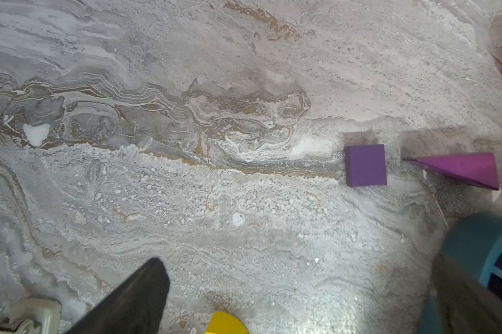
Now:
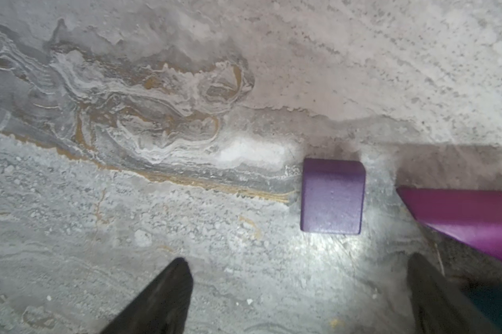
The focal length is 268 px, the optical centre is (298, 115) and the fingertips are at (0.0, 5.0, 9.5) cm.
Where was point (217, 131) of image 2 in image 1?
[290, 135]
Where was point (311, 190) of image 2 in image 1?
[353, 162]
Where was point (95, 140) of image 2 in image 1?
[209, 150]
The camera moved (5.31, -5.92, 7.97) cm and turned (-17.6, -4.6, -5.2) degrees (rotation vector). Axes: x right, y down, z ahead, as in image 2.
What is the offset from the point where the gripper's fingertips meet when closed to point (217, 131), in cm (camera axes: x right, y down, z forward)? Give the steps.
Match in image 1: (290, 135)
Lens distortion: small
Corrected for the turn = (290, 135) rotated by (17.6, 4.6, 5.2) degrees = (314, 52)
Parallax in x = 314 - 217 = 97 px
Pixels from centre = 314 - 298 = 16 px
Depth = (focal length * move right - pixels from centre * move ahead) / parallax = (268 * 5.31 - 16 * 7.97) / 97 = (1423.08 - 127.52) / 97 = 1295.56 / 97 = 13.4 cm
Right of the camera = (x - centre x) * depth / focal length = (217 - 298) * 13.4 / 268 = -4.1 cm
Down from the camera = (y - centre y) * depth / focal length = (131 - 115) * 13.4 / 268 = 0.8 cm
From the fingertips = (right, down, depth) - fingertips = (-4.1, 0.8, 13.4) - (0.0, 5.0, 9.5) = (-4.1, -4.2, 3.9) cm
Between the fingers? no
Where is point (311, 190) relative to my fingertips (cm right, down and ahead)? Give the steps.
Match in image 1: (353, 162)
Lens distortion: small
Corrected for the turn = (353, 162) rotated by (17.6, 4.6, 5.2) degrees = (375, 85)
Parallax in y = 85 - 190 = -105 px
Pixels from centre = 85 - 115 = -30 px
Depth = (focal length * move down - pixels from centre * move ahead) / parallax = (268 * (-5.92) - (-30) * 7.97) / (-105) = (-1586.56 - (-239.1)) / (-105) = -1347.46 / (-105) = 12.8 cm
Right of the camera ≈ 0.6 cm
Down from the camera ≈ 3.4 cm
From the fingertips = (right, down, depth) - fingertips = (0.6, 3.4, 12.8) - (0.0, 5.0, 9.5) = (0.6, -1.6, 3.3) cm
Between the fingers? no
